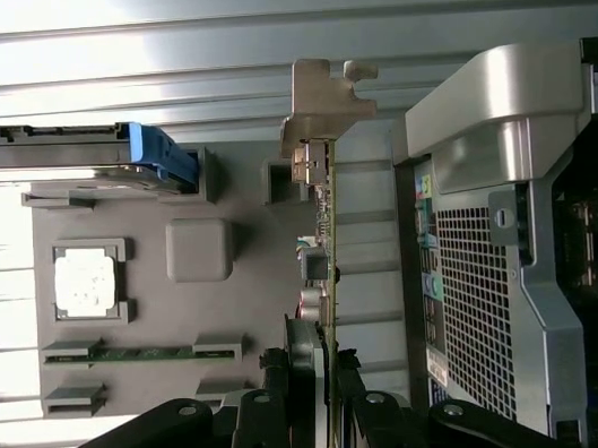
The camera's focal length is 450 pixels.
Question: camera to the spot at pixel [41, 17] longer than camera to the spot at pixel [481, 387]?
(A) Yes
(B) No
Answer: (A)

Question: Give me the range from the camera to the spot at pixel [351, 163].
(A) 45.7 inches
(B) 20.6 inches
(C) 13.8 inches
(D) 30.7 inches
Answer: (C)

Question: please estimate depth for the spot at pixel [475, 339]
(A) 9.9 inches
(B) 22.6 inches
(C) 15.0 inches
Answer: (A)

Question: Taking 10 inches as the threshold, is the spot at pixel [72, 54] beyond it from the camera?
(A) No
(B) Yes
Answer: (B)

Question: Of the spot at pixel [549, 17] and the spot at pixel [502, 134], which lies nearer to the camera?
(A) the spot at pixel [549, 17]
(B) the spot at pixel [502, 134]
Answer: (B)

Question: dist the spot at pixel [549, 17] to the spot at pixel [502, 134]?
(A) 4.0 inches
(B) 9.1 inches
(C) 6.0 inches
Answer: (B)

Question: distance the spot at pixel [351, 163] and the spot at pixel [481, 387]
(A) 7.2 inches
(B) 1.6 inches
(C) 3.3 inches
(D) 0.7 inches
Answer: (A)

